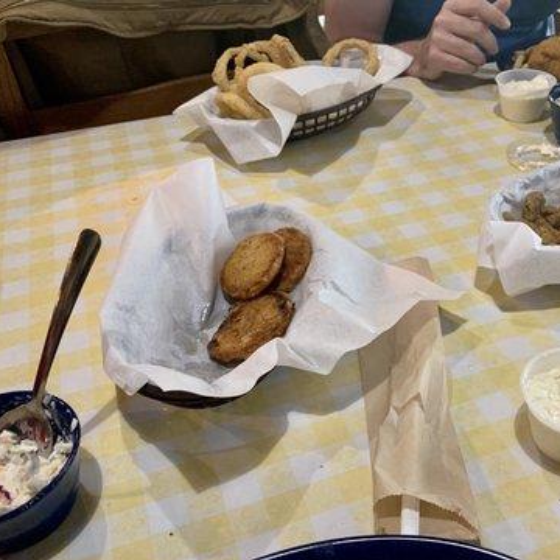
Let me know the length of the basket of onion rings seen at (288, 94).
25.5cm
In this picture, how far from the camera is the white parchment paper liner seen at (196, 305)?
66.4cm
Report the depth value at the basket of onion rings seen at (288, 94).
85.6cm
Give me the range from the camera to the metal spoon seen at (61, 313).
57.3cm
